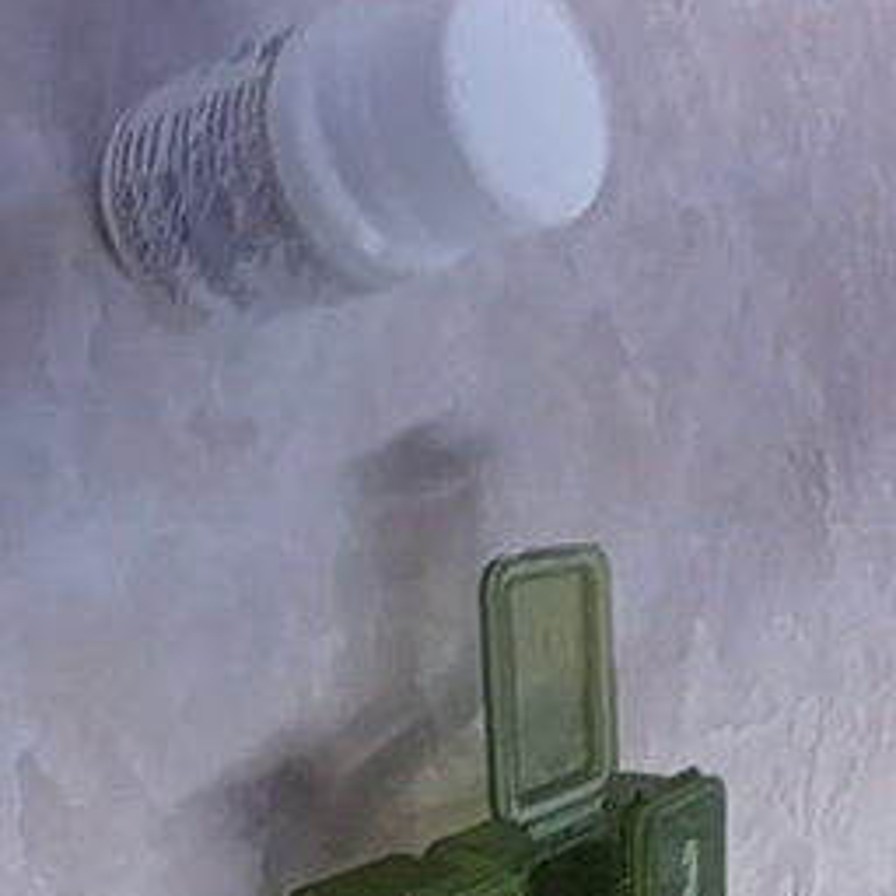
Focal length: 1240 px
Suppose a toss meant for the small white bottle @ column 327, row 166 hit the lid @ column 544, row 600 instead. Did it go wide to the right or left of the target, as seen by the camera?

right

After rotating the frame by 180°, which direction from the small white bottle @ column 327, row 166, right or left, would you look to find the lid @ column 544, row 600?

left

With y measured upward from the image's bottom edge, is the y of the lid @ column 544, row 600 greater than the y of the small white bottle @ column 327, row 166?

no

